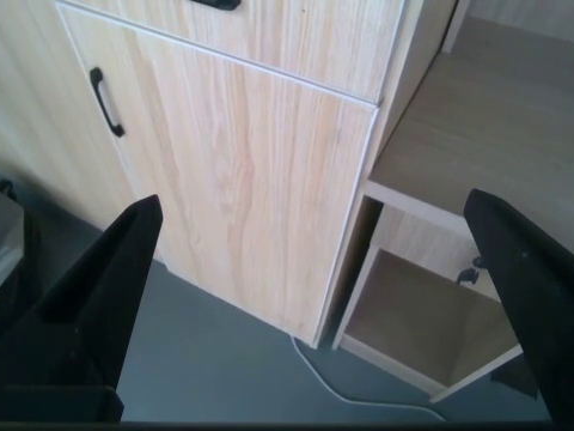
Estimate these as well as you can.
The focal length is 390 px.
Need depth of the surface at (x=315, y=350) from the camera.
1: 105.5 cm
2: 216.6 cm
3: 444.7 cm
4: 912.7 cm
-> 1: 105.5 cm
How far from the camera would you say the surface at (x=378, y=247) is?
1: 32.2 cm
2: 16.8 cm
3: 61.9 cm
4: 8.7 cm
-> 3: 61.9 cm
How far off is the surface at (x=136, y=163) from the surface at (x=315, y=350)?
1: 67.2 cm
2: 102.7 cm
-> 1: 67.2 cm
